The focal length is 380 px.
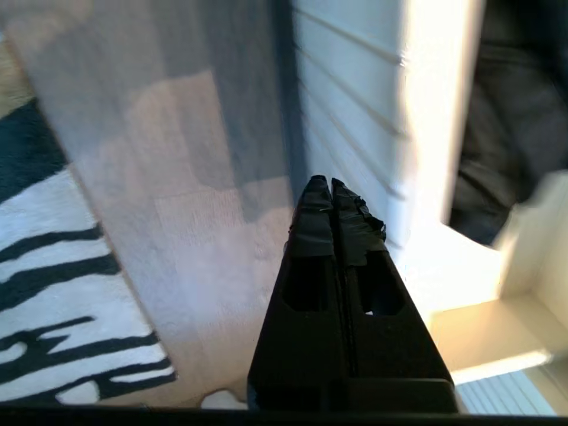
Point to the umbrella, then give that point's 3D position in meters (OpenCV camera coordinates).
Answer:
(504, 148), at (0.094, -0.027, 0.159)

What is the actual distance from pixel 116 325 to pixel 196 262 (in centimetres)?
19.5

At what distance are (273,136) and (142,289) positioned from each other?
348 mm

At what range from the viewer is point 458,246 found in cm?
32.2

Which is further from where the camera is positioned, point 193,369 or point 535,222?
point 193,369

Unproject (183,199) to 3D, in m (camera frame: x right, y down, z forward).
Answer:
(-0.150, -0.021, 0.579)

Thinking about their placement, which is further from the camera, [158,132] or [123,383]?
[123,383]

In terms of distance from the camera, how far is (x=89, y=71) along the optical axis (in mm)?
462

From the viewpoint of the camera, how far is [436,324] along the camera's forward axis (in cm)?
35.2

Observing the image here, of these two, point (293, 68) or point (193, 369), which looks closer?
point (293, 68)

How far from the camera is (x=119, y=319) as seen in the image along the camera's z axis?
0.68m

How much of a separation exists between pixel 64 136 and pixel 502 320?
1.788 ft

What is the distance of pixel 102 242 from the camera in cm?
59.1

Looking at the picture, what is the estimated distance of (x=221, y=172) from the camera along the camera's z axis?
567mm

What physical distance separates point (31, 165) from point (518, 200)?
1.819 feet

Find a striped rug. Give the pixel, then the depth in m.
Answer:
(2, 296), 0.607 m

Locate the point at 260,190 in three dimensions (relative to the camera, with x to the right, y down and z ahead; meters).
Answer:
(-0.036, -0.034, 0.595)

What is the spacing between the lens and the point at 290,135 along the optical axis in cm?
55.4

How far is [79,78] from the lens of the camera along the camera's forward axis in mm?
464
